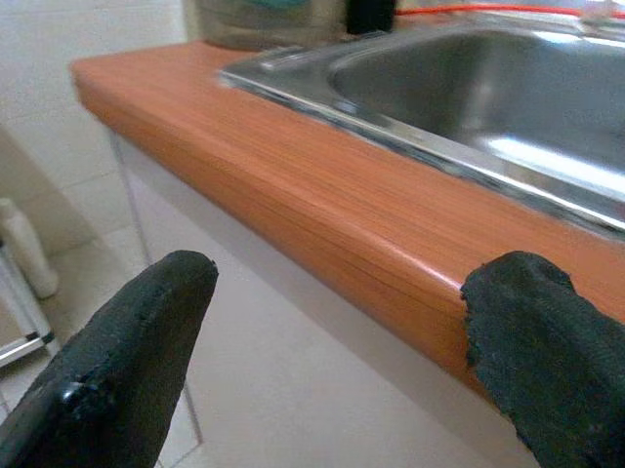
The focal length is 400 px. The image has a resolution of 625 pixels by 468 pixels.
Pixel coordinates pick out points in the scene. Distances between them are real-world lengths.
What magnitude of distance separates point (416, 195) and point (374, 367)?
0.074 meters

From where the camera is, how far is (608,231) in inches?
5.11

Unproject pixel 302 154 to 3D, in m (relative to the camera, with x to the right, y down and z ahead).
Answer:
(-0.004, -0.035, 0.179)

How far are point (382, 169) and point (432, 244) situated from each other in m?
0.050

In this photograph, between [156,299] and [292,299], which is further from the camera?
[292,299]

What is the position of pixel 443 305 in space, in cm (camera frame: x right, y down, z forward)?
(3.9, 2.2, 11.5)

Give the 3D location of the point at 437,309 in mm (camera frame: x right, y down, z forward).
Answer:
(38, 24, 117)

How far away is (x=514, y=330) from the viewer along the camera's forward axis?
79mm

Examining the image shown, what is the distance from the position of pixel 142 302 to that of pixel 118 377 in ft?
0.049

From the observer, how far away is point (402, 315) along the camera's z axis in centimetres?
12.9

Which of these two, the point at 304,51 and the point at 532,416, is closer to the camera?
the point at 532,416

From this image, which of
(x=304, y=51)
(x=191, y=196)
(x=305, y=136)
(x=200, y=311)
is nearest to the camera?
(x=200, y=311)

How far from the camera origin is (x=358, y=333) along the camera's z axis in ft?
0.539

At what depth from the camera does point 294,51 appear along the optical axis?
1.040 ft

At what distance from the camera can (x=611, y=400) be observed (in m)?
0.057

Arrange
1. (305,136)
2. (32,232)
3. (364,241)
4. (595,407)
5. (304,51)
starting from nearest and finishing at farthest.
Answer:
(595,407), (364,241), (305,136), (304,51), (32,232)

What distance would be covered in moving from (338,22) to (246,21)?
0.302 ft

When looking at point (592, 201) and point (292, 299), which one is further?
point (292, 299)

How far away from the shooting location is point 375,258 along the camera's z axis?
131 mm

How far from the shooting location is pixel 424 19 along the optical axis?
1.510 ft

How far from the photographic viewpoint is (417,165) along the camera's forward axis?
0.168m

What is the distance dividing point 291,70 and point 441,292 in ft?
0.691

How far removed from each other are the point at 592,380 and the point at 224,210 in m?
0.166
